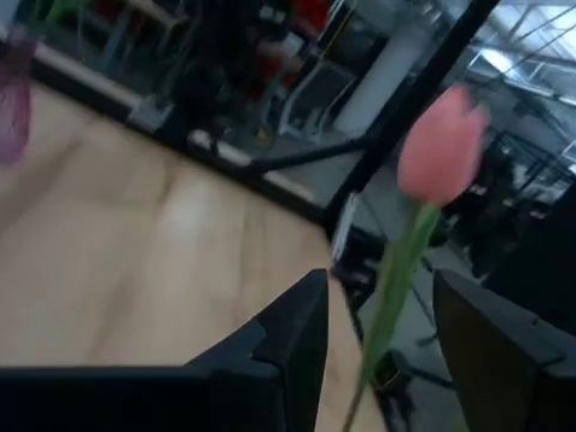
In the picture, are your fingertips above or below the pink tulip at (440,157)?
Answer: below
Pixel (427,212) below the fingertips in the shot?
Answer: no
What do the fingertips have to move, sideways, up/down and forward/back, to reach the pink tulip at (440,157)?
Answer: right: 28 millimetres, up: 24 millimetres and forward: 67 millimetres
